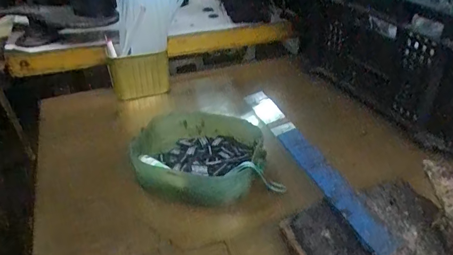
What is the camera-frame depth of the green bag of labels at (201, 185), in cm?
50.6
